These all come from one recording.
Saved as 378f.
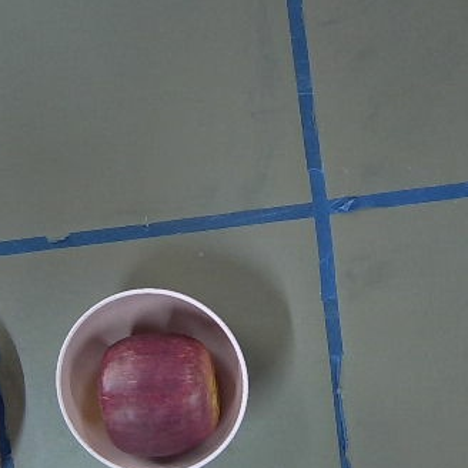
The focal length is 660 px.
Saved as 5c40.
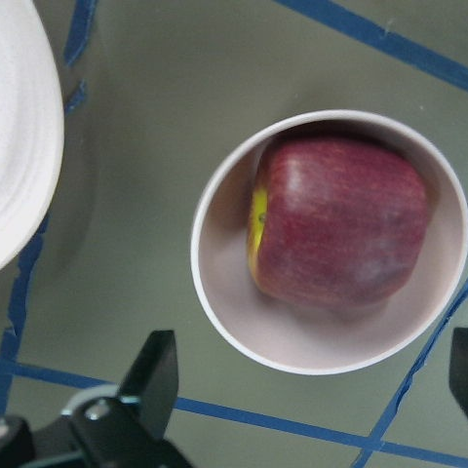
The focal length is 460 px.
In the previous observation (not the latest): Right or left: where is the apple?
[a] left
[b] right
a
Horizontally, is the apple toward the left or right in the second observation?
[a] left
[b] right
b
